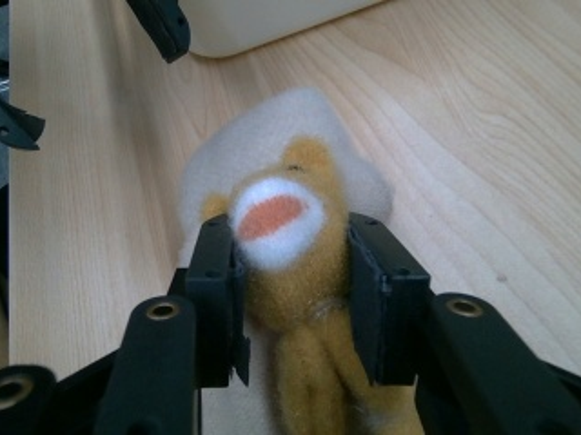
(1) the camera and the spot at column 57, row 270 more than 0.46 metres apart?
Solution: No
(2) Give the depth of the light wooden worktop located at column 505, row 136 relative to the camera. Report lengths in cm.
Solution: Roughly 21.3 centimetres from the viewpoint.
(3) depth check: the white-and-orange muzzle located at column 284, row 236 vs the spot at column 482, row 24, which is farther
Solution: The more distant is the spot at column 482, row 24.
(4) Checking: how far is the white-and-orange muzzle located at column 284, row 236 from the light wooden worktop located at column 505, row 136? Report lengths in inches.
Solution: Best guess: 7.0 inches.
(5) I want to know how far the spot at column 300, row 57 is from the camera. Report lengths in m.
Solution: Its depth is about 0.250 metres.
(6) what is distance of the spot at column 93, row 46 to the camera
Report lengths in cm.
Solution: Depth: 27.0 centimetres.
